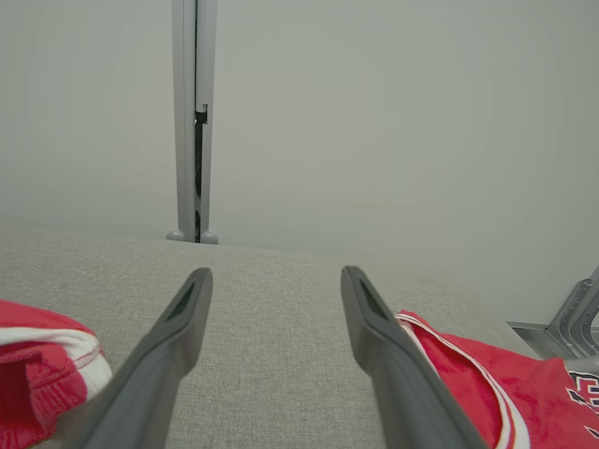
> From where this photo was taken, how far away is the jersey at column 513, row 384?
The jersey at column 513, row 384 sits about 0.237 m away.
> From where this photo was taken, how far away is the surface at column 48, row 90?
The surface at column 48, row 90 sits about 0.537 m away.
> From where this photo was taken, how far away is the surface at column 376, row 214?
The surface at column 376, row 214 sits about 0.718 m away.
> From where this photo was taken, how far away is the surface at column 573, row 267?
The surface at column 573, row 267 sits about 0.824 m away.
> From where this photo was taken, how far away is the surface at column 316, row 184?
The surface at column 316, row 184 sits about 0.676 m away.
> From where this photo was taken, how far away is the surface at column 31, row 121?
The surface at column 31, row 121 sits about 0.551 m away.
